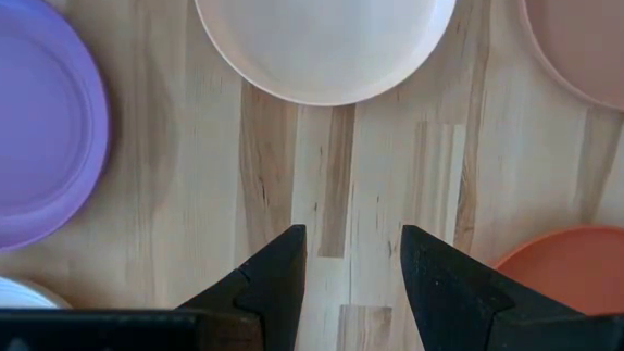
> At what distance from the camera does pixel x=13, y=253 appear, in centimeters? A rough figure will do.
29 centimeters.
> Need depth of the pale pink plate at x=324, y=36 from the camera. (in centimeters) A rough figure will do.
27 centimeters.
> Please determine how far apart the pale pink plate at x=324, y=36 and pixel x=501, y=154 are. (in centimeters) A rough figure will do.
17 centimeters.
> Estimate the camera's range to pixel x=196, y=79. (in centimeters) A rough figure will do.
27 centimeters.
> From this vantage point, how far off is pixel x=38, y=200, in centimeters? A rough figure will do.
28 centimeters.
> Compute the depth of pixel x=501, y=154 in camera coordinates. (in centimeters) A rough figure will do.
27 centimeters.
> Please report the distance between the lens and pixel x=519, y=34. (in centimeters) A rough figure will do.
26 centimeters.
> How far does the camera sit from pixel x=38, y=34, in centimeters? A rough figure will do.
27 centimeters.
